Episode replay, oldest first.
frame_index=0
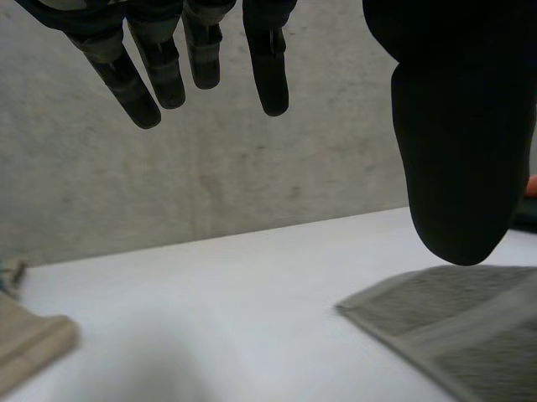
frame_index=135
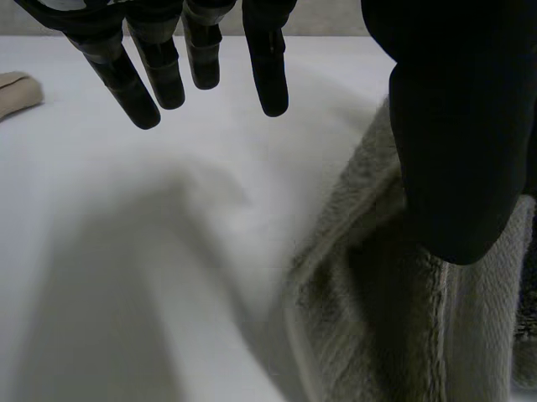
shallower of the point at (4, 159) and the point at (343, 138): The point at (4, 159).
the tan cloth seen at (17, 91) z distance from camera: 266 millimetres.
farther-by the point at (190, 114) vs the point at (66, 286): 155 millimetres.
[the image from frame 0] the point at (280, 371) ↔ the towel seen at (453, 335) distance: 135 millimetres.
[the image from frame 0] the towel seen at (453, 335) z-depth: 247 millimetres.
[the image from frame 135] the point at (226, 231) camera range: 194 millimetres.
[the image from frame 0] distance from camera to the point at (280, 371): 220 millimetres.
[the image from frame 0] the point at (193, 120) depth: 591 millimetres.
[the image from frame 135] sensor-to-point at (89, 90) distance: 329 millimetres.
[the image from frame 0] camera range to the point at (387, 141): 786 millimetres.
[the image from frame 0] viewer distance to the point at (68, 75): 501 millimetres.
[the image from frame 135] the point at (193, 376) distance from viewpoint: 130 millimetres.
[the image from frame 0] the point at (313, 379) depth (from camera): 210 millimetres.
